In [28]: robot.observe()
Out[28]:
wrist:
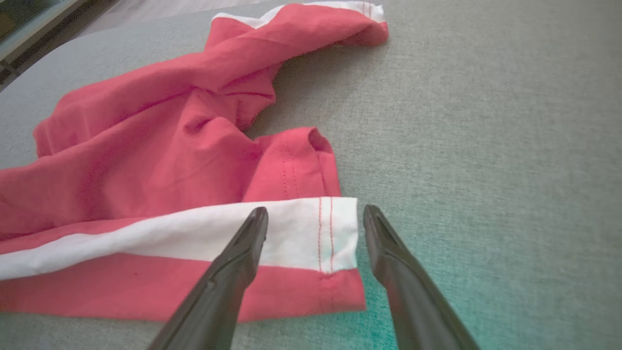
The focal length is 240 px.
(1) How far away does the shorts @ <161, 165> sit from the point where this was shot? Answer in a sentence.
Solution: That's 13.0 centimetres.
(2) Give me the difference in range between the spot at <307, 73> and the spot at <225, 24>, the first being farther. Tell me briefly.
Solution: Around 2.6 centimetres deeper.
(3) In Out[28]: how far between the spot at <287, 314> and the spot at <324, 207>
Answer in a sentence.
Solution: It comes to 5.0 centimetres.
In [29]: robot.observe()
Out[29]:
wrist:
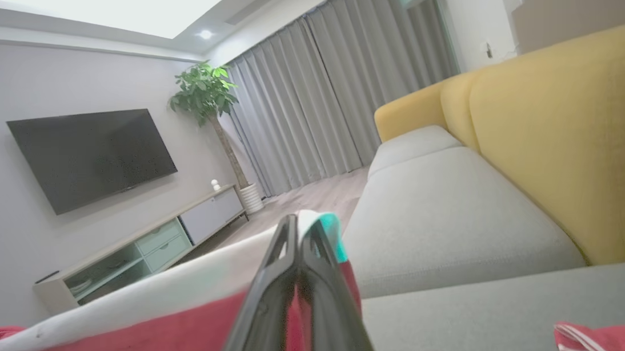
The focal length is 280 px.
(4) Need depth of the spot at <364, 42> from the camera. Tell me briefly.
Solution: Close to 354.4 centimetres.
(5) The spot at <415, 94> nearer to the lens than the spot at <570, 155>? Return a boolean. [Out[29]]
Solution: false
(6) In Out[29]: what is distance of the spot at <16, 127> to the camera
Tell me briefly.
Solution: About 183.1 centimetres from the camera.
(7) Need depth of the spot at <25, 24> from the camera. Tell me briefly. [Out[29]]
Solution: 214.3 centimetres or so.
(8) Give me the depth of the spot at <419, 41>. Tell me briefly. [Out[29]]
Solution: About 342.2 centimetres from the camera.
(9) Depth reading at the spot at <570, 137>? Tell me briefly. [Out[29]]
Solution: About 54.9 centimetres from the camera.
